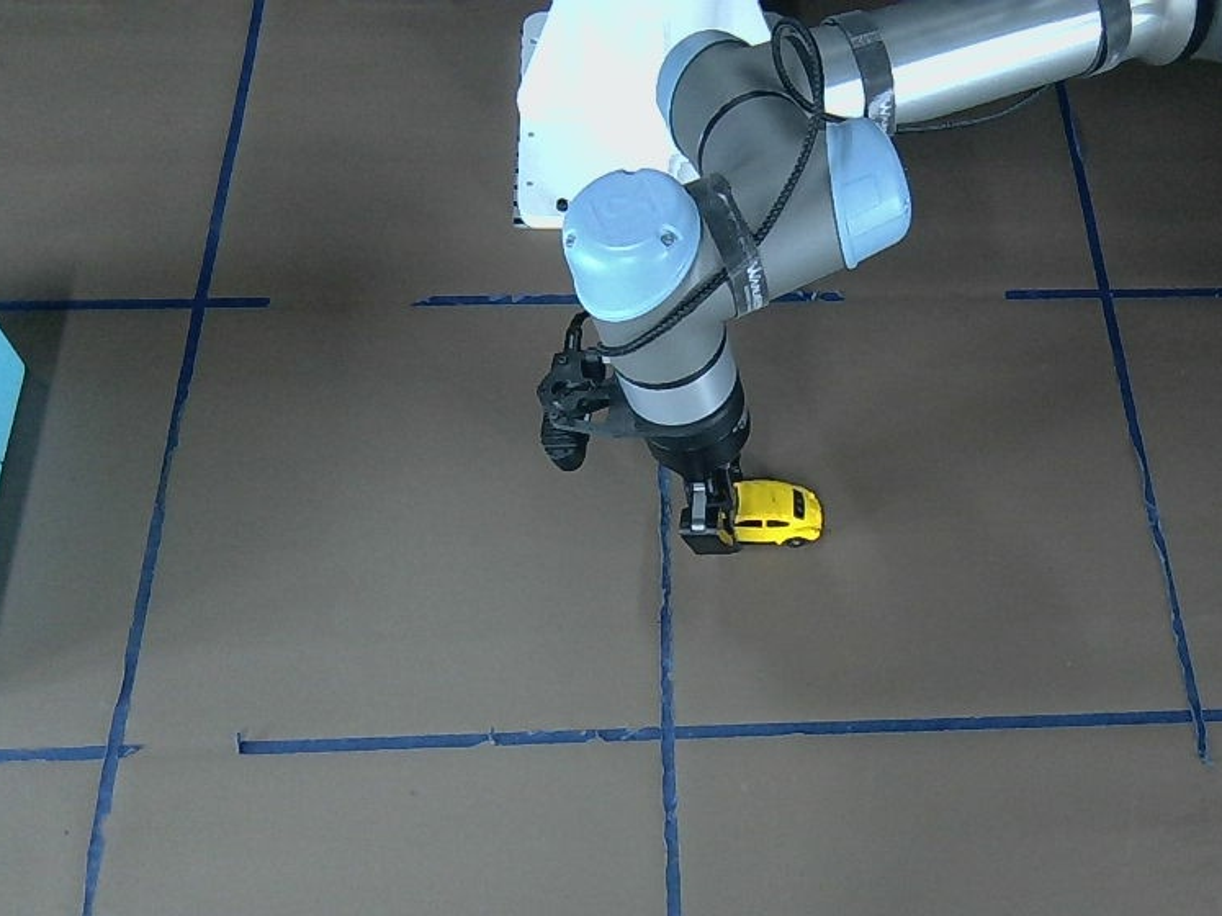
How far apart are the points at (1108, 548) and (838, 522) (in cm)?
22.0
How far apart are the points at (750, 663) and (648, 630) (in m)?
0.083
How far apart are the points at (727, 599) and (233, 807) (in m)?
0.388
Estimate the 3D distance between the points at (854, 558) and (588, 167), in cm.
45.1
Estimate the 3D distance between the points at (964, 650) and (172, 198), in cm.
80.6
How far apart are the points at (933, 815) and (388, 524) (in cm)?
47.6
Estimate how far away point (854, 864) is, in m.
0.799
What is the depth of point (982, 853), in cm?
80.8
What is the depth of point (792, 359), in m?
0.972
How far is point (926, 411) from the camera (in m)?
0.962
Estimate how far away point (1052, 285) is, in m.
1.019
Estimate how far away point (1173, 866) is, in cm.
80.9
